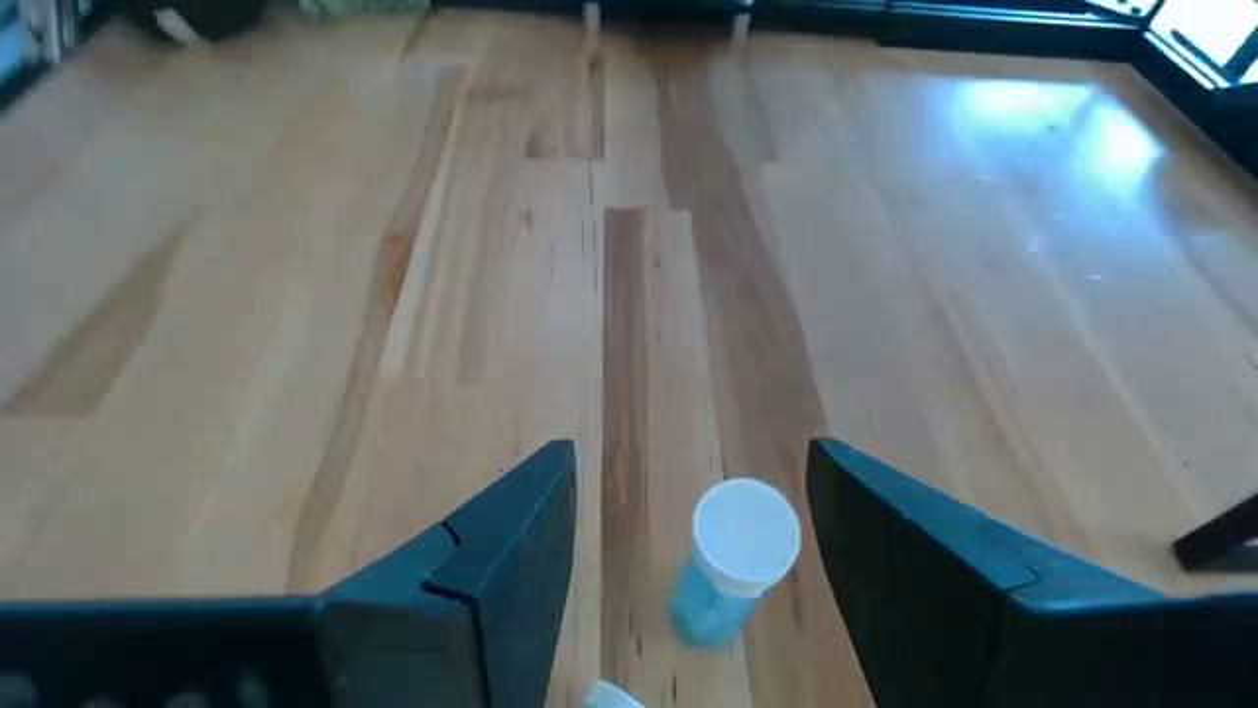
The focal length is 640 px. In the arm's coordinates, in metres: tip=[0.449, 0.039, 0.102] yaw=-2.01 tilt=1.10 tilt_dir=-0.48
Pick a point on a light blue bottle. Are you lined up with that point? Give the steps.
Light blue bottle: at (743, 549)
Going straight down, the gripper lands at: (650, 659)
Gap right in the image: about 0.017 m
Gap up in the image: about 0.007 m
Image right, in the arm's axes = (cos(yaw), sin(yaw)) = (cos(-2.01), sin(-2.01)) = (-0.425, -0.905)
Image up, in the arm's axes = (-sin(yaw), cos(yaw)) = (0.905, -0.425)
Move = gap right * image right + gap up * image up = 0.017 * (-0.425, -0.905) + 0.007 * (0.905, -0.425) = (-0.001, -0.018) m
New position = tip + move = (0.449, 0.039) + (-0.001, -0.018) = (0.448, 0.021) m
Distance to move = sqrt((-0.001)^2 + (-0.018)^2) = 0.018 m
Lined up (within 0.02 m)? 0.018 < 0.02, so yes
